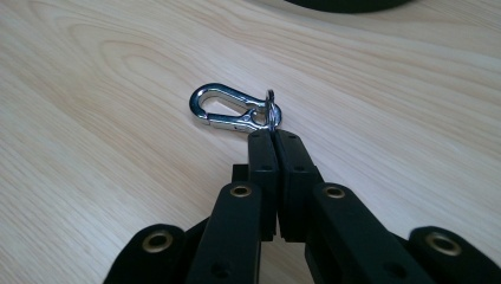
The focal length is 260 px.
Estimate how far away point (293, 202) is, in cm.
7.7
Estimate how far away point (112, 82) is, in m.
0.14
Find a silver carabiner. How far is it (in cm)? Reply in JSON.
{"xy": [242, 123], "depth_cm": 11.5}
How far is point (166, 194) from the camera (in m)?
0.12
